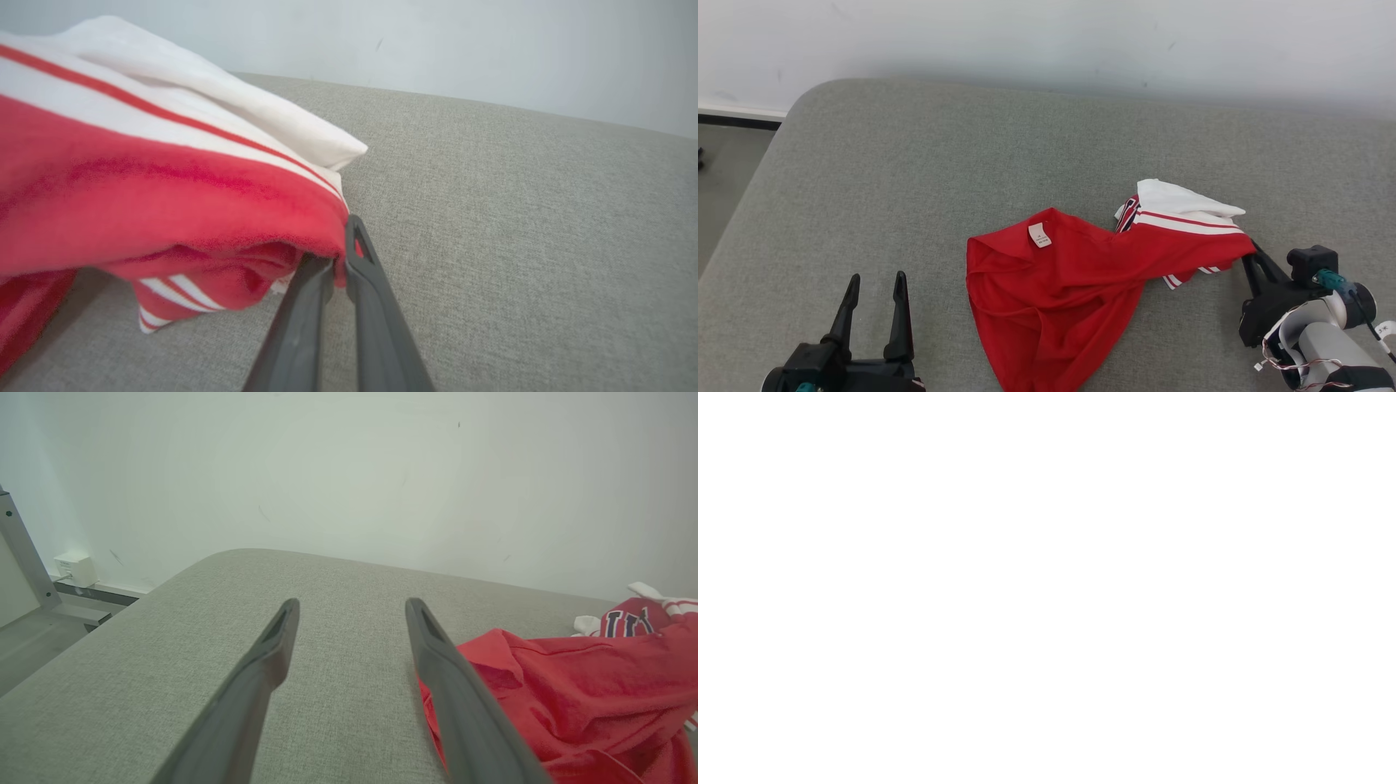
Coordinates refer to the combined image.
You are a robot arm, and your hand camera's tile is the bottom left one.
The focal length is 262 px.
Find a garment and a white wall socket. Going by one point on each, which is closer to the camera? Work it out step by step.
Garment: at (573, 696), depth ≈ 19.2 cm
White wall socket: at (74, 567), depth ≈ 69.1 cm
Depths: 19.2 < 69.1
Answer: garment
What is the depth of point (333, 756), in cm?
17.7
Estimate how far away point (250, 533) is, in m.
0.638
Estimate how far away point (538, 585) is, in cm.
61.0
